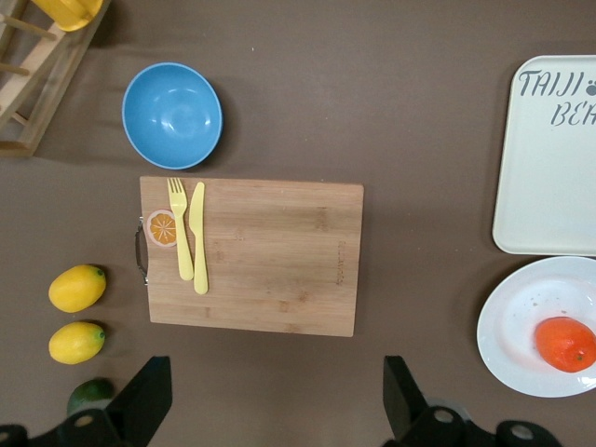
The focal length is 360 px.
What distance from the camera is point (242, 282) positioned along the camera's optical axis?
0.557 m

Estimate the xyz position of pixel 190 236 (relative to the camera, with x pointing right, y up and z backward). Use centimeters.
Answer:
(-16.7, -1.3, -54.4)

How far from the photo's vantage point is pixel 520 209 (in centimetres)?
51.0

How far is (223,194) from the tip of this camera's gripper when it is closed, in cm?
39.4

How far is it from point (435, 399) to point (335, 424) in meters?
0.173

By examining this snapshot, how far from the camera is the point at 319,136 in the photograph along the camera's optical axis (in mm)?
512

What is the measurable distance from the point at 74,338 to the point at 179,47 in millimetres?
468

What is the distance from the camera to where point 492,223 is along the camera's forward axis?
520 mm

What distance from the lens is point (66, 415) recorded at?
0.654m

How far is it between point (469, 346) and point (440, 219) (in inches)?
8.43

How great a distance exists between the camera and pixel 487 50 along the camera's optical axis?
1.544ft

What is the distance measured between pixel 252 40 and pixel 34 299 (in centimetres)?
55.4

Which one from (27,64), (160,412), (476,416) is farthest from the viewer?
(476,416)

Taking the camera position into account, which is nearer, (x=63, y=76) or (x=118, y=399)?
(x=118, y=399)

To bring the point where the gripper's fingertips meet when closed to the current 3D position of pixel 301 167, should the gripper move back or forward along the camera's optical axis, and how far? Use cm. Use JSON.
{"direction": "forward", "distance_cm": 36.0}

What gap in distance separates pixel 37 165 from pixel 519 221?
0.728m

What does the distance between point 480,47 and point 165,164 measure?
44.8cm

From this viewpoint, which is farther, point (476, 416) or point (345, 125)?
point (476, 416)

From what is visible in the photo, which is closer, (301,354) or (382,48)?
(382,48)

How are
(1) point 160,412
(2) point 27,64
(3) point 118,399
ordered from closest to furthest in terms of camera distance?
(3) point 118,399 < (1) point 160,412 < (2) point 27,64

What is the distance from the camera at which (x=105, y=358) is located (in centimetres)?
62.3

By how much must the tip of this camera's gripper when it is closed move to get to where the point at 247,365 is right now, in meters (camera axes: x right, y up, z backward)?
(-0.080, -0.169, -0.439)

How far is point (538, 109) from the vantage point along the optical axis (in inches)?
18.84

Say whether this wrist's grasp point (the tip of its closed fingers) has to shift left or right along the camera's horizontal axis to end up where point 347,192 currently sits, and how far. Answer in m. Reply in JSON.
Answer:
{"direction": "right", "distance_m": 0.077}

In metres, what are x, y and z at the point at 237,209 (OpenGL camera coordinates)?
(-0.094, 0.026, -0.532)

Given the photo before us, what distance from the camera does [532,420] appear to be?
1.923 feet

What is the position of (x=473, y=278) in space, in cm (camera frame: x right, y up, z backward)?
(26.0, -7.7, -54.1)
